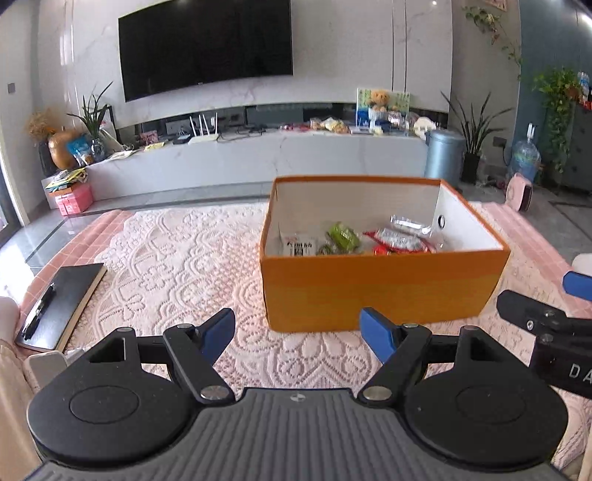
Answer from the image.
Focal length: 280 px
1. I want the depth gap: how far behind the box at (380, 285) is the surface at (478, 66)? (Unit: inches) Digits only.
46.0
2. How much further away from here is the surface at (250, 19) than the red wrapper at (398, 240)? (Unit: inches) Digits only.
33.6
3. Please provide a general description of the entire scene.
An open box containing several packets rests on a table covered with a patterned pale pink cloth, with a black gripper in the foreground. Behind the table are a long white ledge holding assorted items, potted plants and a large dark screen mounted on the wall.
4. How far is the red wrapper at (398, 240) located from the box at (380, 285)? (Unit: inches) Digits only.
5.8
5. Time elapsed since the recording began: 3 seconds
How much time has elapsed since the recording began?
The elapsed time is 3 seconds.
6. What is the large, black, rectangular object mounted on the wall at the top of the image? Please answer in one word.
Television
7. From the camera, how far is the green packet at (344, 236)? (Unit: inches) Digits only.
16.4
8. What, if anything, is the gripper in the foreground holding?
The gripper is not holding anything.
